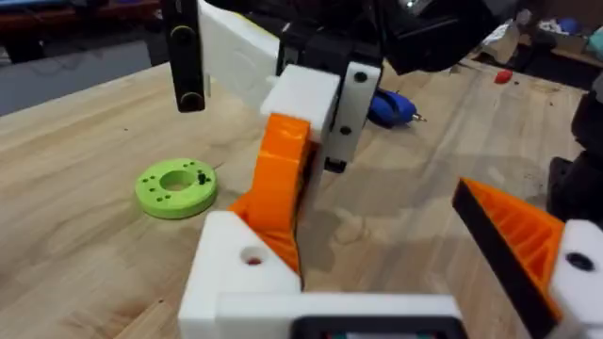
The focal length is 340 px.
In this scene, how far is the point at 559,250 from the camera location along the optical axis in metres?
0.115

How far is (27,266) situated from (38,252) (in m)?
0.015

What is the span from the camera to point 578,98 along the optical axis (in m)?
0.752

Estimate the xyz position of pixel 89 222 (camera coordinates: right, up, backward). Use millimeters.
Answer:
(-221, -52, -362)

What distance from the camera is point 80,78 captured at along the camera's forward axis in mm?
1409

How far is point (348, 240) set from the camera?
0.374 meters

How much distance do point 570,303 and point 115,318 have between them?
12.12 inches

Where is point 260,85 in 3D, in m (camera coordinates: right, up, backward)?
(-0.028, 0.065, -0.253)

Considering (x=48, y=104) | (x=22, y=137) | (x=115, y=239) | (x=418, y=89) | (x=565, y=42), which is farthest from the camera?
(x=565, y=42)

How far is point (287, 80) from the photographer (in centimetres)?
18.3

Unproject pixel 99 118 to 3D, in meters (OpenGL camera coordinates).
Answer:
(-0.302, 0.083, -0.520)

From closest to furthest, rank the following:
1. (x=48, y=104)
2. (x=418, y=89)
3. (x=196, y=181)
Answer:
1. (x=196, y=181)
2. (x=48, y=104)
3. (x=418, y=89)

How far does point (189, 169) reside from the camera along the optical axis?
0.415 metres

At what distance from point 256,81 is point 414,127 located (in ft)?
1.310

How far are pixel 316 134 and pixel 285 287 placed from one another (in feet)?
0.229

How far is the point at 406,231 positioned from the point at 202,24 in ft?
0.977

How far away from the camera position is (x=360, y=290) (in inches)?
12.87

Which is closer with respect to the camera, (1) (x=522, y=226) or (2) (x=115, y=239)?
(1) (x=522, y=226)

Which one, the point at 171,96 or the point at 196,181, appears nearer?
the point at 196,181

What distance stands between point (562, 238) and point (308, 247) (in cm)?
26.2

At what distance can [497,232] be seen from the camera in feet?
0.455

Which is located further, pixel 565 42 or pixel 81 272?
pixel 565 42

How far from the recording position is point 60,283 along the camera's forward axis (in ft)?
0.999
